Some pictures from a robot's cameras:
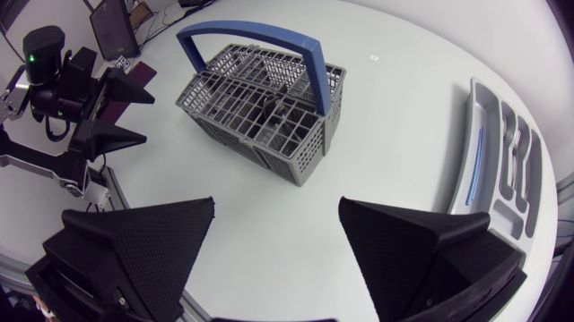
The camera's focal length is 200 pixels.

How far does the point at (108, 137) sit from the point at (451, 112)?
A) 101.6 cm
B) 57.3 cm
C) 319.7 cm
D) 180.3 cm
B
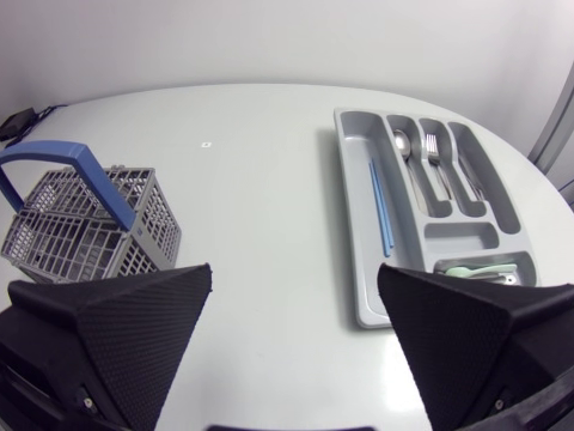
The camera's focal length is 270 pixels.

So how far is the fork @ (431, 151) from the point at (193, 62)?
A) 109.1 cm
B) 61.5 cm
B
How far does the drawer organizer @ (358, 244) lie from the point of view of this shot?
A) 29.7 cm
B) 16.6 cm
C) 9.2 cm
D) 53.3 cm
A
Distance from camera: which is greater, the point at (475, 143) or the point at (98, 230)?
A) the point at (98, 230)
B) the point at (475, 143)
B
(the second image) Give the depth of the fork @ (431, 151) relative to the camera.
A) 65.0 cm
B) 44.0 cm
B
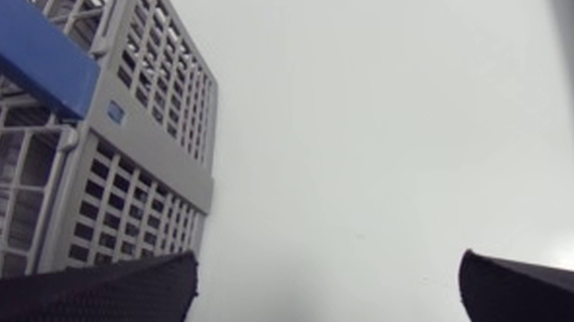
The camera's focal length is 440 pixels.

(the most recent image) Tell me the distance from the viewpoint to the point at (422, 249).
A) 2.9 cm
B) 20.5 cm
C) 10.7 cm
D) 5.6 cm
B
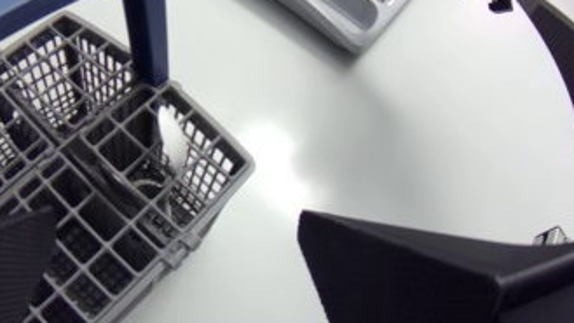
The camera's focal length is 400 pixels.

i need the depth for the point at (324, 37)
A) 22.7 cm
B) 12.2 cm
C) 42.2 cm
C
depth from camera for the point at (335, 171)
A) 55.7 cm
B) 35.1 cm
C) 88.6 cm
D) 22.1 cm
B
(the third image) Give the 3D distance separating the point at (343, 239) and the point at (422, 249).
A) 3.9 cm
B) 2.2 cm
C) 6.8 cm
A
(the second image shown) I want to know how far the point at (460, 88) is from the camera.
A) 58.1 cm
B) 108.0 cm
A
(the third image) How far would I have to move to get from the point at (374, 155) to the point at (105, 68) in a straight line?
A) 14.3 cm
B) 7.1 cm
A
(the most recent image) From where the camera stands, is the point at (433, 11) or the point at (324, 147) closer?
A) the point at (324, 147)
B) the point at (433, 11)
A
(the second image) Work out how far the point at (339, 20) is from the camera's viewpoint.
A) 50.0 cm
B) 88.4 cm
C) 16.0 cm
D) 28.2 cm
A
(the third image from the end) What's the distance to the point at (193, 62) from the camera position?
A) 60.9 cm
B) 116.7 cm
A
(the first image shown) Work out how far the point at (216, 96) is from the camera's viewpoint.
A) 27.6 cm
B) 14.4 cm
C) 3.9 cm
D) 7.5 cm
A
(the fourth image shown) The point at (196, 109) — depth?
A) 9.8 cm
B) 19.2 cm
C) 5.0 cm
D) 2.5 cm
B
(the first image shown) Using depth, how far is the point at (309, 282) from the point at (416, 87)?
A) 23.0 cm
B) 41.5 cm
B
